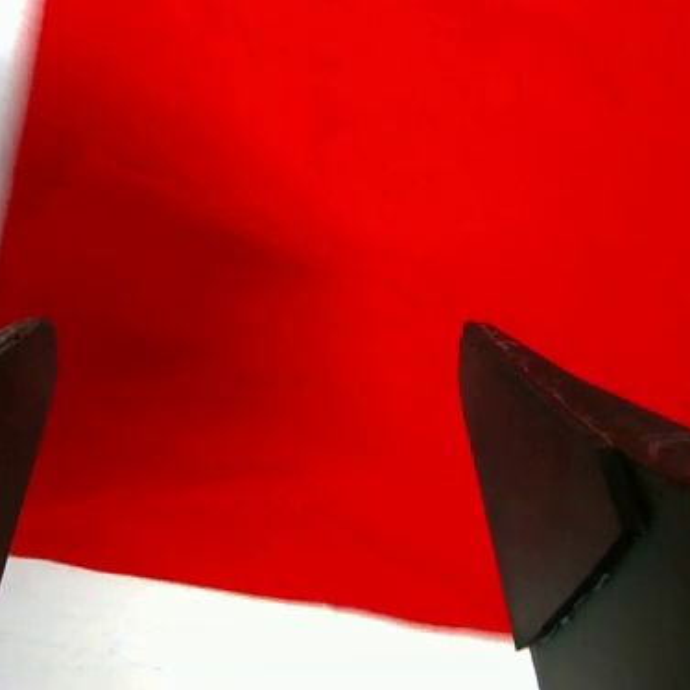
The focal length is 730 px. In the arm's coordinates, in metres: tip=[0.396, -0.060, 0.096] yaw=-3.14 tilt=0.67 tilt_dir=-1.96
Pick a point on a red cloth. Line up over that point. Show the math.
Red cloth: at (393, 74)
Going straight down, the gripper lands at: (187, 241)
Error right in the image ≈ 0.066 m
Error up in the image ≈ 0.050 m
Image right, in the arm's axes = (cos(yaw), sin(yaw)) = (cos(-3.14), sin(-3.14)) = (-1.000, -0.002)
Image up, in the arm's axes = (-sin(yaw), cos(yaw)) = (0.002, -1.000)
Move = error right × image right + error up × image up = 0.066 × (-1.000, -0.002) + 0.050 × (0.002, -1.000) = (-0.066, -0.050) m
Target = tip + move = (0.396, -0.060) + (-0.066, -0.050) = (0.330, -0.110) m
Distance to move = √((-0.066)² + (-0.050)²) = 0.083 m
Lined up to begin with (within 0.02 m)? 0.083 ≥ 0.02, so no
